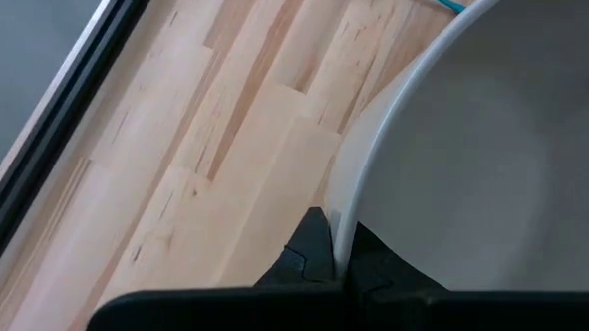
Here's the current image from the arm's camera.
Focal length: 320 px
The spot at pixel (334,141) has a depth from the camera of 31 centimeters.
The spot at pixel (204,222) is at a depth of 30 centimeters.
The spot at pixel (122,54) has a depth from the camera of 33 centimeters.
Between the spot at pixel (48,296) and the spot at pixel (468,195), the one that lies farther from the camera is the spot at pixel (48,296).
